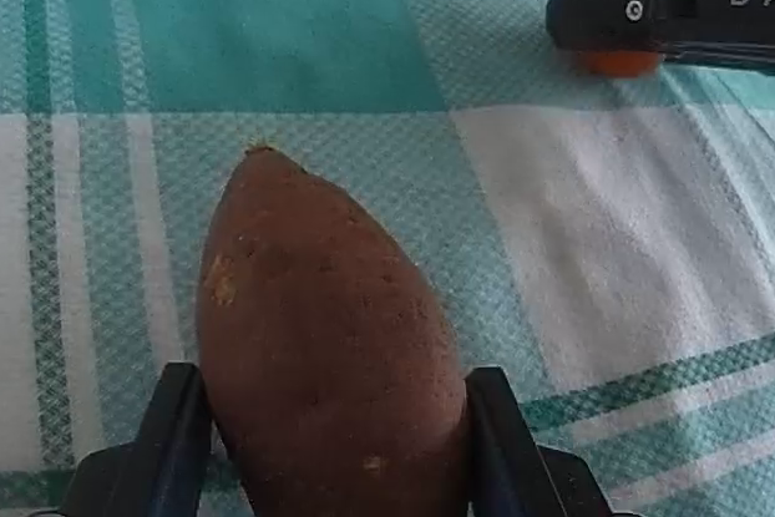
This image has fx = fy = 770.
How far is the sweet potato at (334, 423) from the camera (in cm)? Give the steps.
Real size ≈ 3.4 cm
Opposite edges: (236, 462), (460, 374)
Size in the image = √((460 − 236)² + (462 − 374)²) = 241 px
Distance = focal length × real size ÷ size in the image = 770 × 3.4 ÷ 241 = 10.9 cm
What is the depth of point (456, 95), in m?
0.19
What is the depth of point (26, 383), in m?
0.13
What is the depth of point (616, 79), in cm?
21.5
